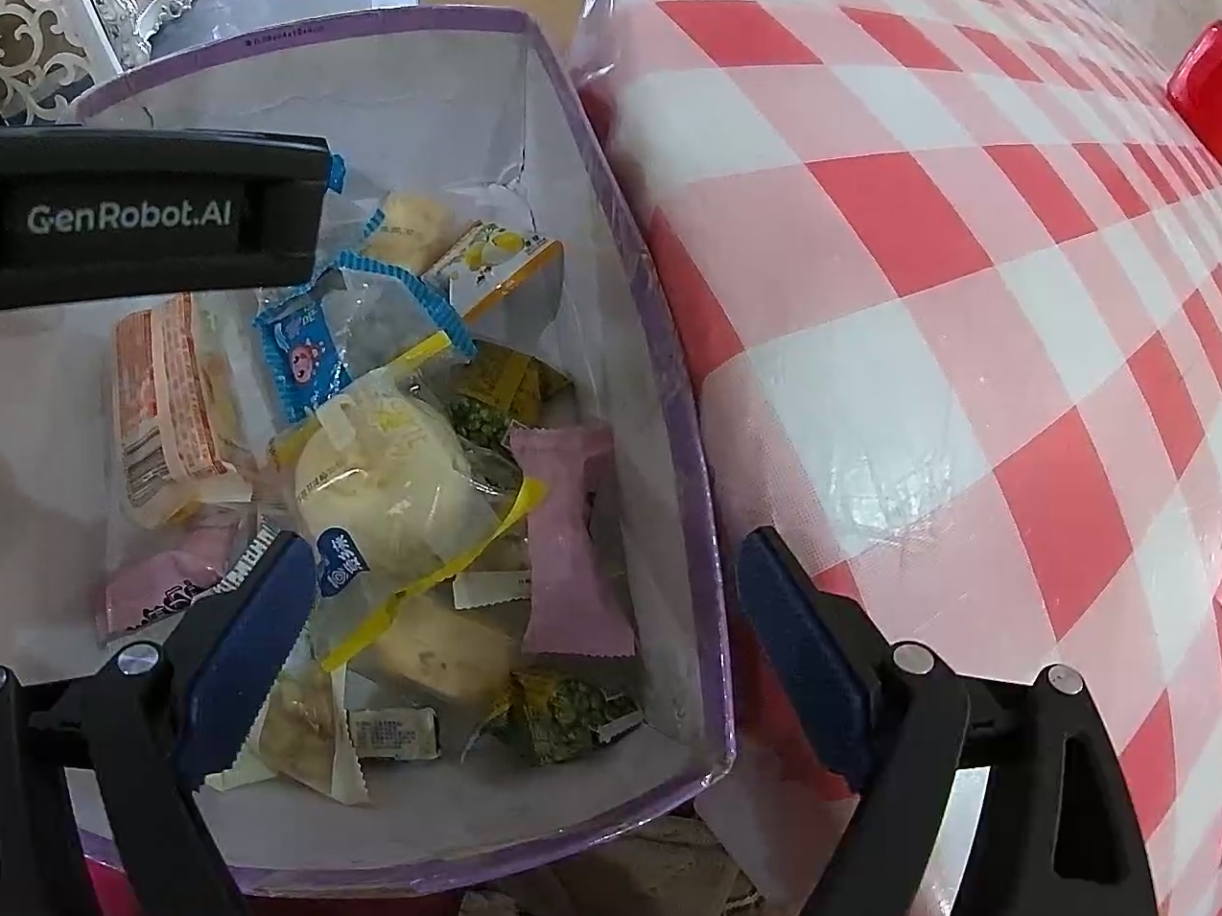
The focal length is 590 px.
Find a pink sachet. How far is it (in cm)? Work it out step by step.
Location: (570, 538)
Opposite edges: (565, 427), (580, 654)
Size in pixels = sqrt((580 - 565)^2 + (654 - 427)^2) = 227 px
True size ≈ 8.6 cm
Distance = focal length * true size / size in pixels = 590 * 8.6 / 227 = 22.4 cm
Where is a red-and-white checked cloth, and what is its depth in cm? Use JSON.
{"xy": [958, 222], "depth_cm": 16.4}
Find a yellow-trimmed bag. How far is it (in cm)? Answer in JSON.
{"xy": [383, 481], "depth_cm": 19.5}
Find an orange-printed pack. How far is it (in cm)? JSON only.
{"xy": [167, 405], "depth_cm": 20.8}
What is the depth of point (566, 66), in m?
0.215
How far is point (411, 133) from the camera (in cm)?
29.9
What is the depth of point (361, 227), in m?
0.270
